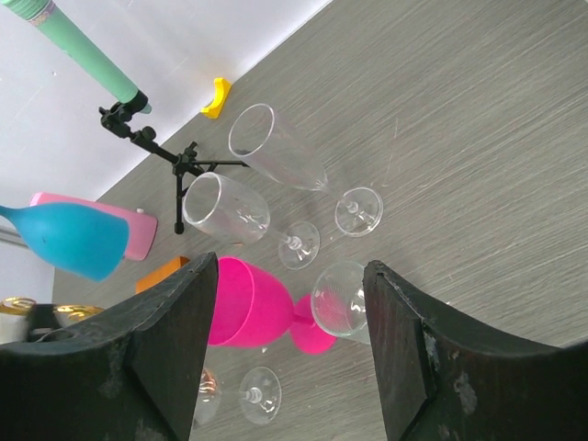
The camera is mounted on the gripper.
Operator: depth of the surface at 253,406
[millimeters] Digits only.
Robot: 505
Operator: depth of the surface at 538,332
[millimeters] Digits only.
Robot: 354
Operator: depth of the surface at 513,70
[millimeters] Digits only.
Robot: 449
Operator: depth of the surface at 296,410
[millimeters] Digits only.
Robot: 469
